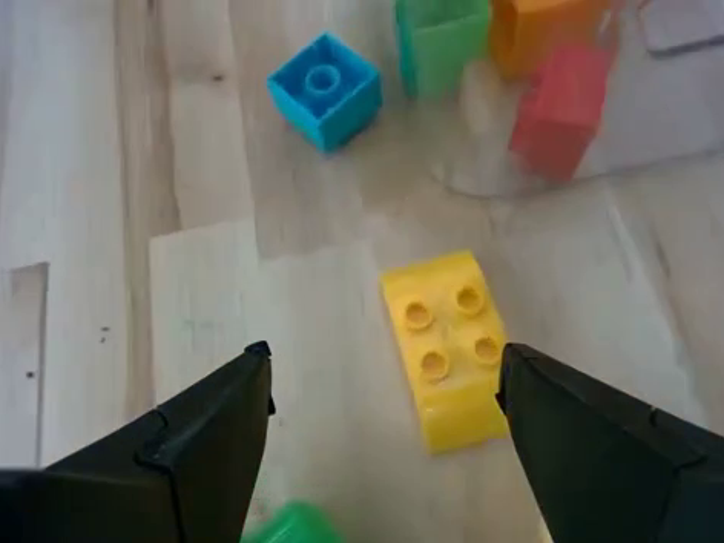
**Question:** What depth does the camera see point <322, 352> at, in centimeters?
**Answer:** The camera is 17.3 cm from point <322, 352>.

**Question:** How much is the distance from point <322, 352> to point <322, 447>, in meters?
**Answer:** It's about 0.032 m.

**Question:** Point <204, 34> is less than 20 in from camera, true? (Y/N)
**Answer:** Y

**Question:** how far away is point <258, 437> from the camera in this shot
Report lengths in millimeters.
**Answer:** Its depth is about 92 mm.

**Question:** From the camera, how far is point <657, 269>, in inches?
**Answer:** Depth: 6.8 in.

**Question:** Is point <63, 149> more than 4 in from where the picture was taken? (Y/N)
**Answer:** Y

